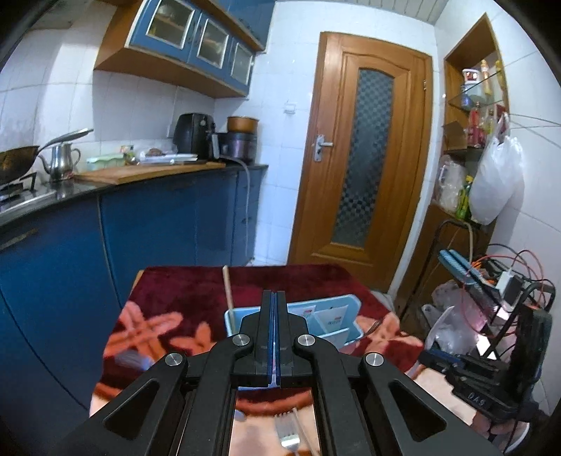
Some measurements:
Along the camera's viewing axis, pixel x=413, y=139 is 1.14 metres out.
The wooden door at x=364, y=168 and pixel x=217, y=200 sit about 0.96 metres from each other.
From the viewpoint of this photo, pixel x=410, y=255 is 1.35 metres away.
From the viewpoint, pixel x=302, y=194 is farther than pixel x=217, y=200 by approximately 0.39 metres.
